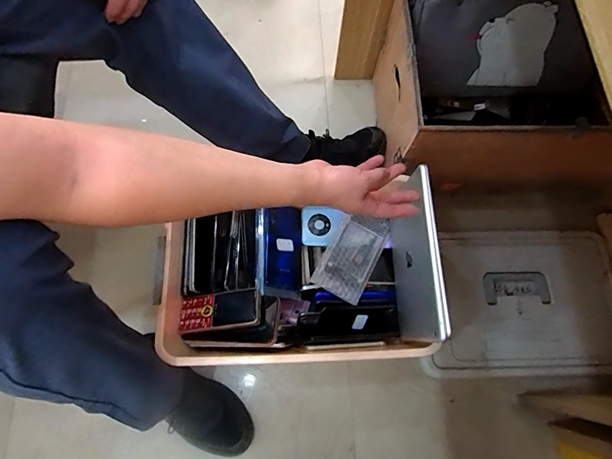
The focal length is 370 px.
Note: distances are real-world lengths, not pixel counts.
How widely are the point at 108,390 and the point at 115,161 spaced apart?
0.252 metres

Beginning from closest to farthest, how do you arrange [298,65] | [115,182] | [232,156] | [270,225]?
[115,182], [232,156], [270,225], [298,65]

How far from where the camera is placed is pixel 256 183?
0.376m

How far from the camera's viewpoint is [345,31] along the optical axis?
746mm

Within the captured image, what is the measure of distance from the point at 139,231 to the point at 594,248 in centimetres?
93.2

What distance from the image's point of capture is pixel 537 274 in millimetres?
721

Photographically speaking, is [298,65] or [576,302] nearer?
[576,302]

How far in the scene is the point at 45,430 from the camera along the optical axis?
2.118 ft

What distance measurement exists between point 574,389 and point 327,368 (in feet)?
1.486

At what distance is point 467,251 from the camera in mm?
737

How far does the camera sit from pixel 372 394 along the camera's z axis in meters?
0.674

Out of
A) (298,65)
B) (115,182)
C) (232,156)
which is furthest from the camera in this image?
(298,65)

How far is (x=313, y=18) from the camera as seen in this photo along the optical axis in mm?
929

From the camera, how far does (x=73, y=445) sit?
648 millimetres

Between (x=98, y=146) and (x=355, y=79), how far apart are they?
0.706 m

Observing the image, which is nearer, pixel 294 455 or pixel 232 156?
pixel 232 156

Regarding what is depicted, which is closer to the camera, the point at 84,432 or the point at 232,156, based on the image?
the point at 232,156

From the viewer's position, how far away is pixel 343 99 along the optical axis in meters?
0.868

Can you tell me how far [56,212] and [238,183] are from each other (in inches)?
6.08

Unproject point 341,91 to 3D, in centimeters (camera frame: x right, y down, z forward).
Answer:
(8.4, -33.1, 87.1)

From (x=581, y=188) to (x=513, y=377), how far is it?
16.32 inches

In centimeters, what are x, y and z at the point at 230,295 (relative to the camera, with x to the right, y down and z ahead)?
(-11.7, 10.2, 57.0)

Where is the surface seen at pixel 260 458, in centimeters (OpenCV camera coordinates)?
(-7.9, 40.1, 64.0)
